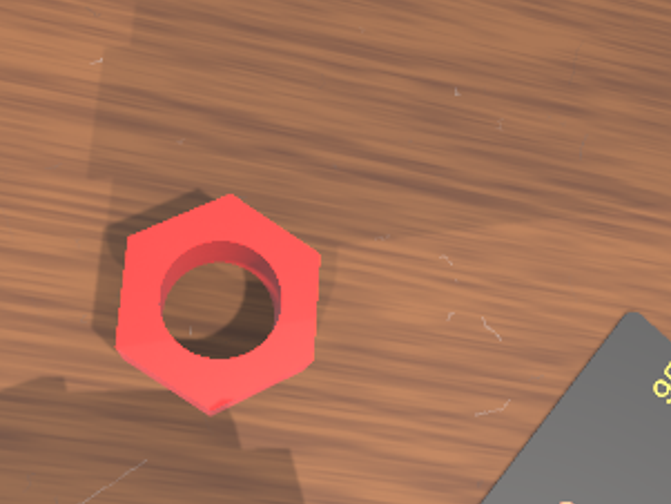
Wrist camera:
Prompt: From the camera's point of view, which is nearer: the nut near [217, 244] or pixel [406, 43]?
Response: The nut near [217, 244] is in front.

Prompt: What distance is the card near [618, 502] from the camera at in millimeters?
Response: Roughly 207 millimetres from the viewpoint.

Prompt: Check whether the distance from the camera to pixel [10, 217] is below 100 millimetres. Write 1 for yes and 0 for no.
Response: 0

